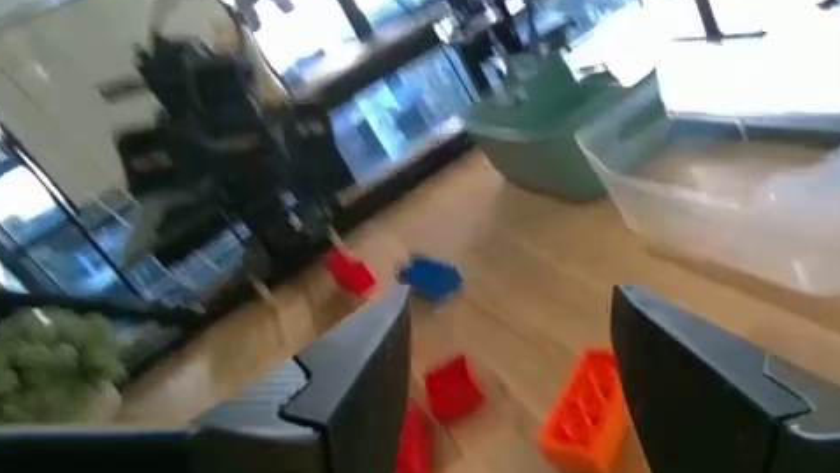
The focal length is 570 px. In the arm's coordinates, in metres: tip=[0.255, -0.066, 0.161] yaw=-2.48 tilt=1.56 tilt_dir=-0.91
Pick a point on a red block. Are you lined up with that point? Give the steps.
Red block: at (456, 394)
Going straight down, the gripper lands: below the picture
Error right in the picture: about -0.095 m
Error up in the picture: about 0.189 m
Picture right, in the arm's axes = (cos(yaw), sin(yaw)) = (cos(-2.48), sin(-2.48)) = (-0.789, -0.614)
Picture up, in the arm's axes = (-sin(yaw), cos(yaw)) = (0.614, -0.789)
Move = error right * picture right + error up * picture up = -0.095 * (-0.789, -0.614) + 0.189 * (0.614, -0.789) = (0.191, -0.091) m
New position = tip + move = (0.255, -0.066) + (0.191, -0.091) = (0.446, -0.157) m
Length of the move = sqrt(0.191^2 + (-0.091)^2) = 0.212 m
Lined up (within 0.02 m)? 0.212 >= 0.02, so no
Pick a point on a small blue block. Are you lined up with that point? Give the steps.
Small blue block: at (431, 276)
Going straight down, the gripper lands: below the picture
Error right in the picture: about -0.114 m
Error up in the picture: about 0.341 m
Picture right, in the arm's axes = (cos(yaw), sin(yaw)) = (cos(-2.48), sin(-2.48)) = (-0.789, -0.614)
Picture up, in the arm's axes = (-sin(yaw), cos(yaw)) = (0.614, -0.789)
Move = error right * picture right + error up * picture up = -0.114 * (-0.789, -0.614) + 0.341 * (0.614, -0.789) = (0.299, -0.199) m
New position = tip + move = (0.255, -0.066) + (0.299, -0.199) = (0.554, -0.265) m
Length of the move = sqrt(0.299^2 + (-0.199)^2) = 0.359 m
Lined up (within 0.02 m)? 0.359 >= 0.02, so no
